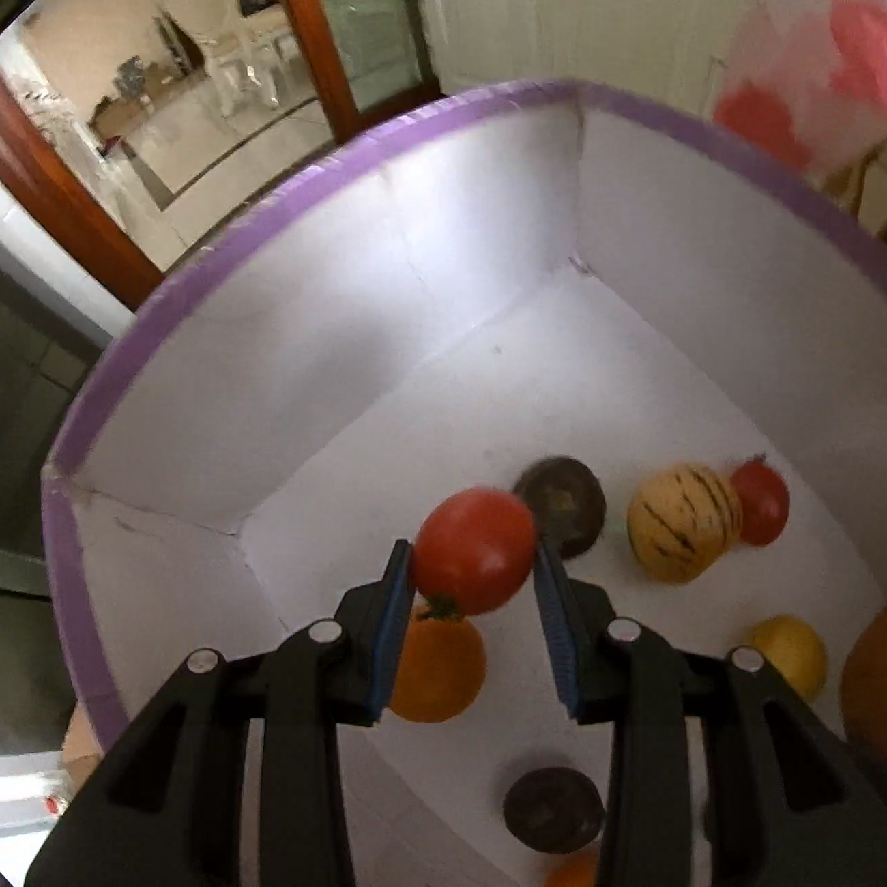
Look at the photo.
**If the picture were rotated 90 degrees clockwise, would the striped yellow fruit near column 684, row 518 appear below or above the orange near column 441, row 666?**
below

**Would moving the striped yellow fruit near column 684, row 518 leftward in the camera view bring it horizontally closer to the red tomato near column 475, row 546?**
yes

